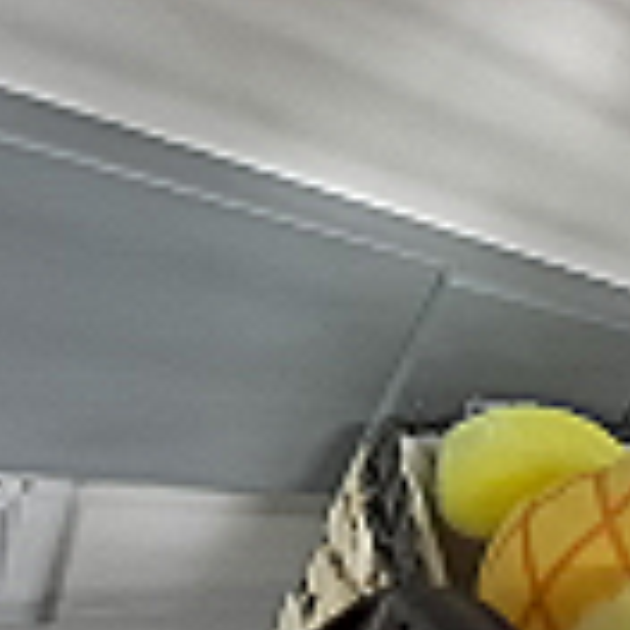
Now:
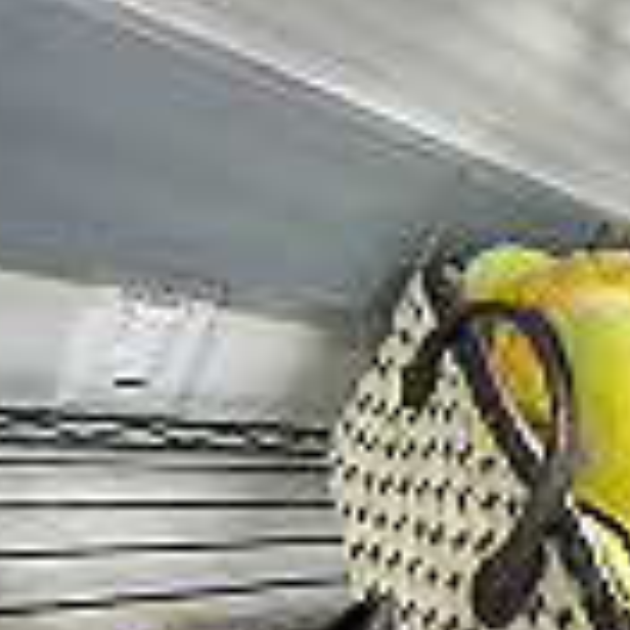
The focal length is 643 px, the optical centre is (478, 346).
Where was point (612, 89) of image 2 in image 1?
out of view
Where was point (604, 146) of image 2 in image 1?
out of view
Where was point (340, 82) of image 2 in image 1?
[228, 137]
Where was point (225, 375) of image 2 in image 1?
[109, 566]
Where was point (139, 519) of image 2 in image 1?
out of view
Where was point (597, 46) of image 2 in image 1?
out of view
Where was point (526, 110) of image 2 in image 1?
[550, 168]
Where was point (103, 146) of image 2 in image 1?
out of view
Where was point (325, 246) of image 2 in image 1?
[212, 404]
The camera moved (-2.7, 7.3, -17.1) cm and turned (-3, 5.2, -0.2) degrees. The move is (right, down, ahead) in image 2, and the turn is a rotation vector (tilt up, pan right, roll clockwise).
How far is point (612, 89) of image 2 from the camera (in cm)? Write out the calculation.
In image 1: out of view, so can't triangulate
Estimated depth: about 47.6 cm
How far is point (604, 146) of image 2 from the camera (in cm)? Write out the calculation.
In image 1: out of view, so can't triangulate
Estimated depth: about 50.7 cm
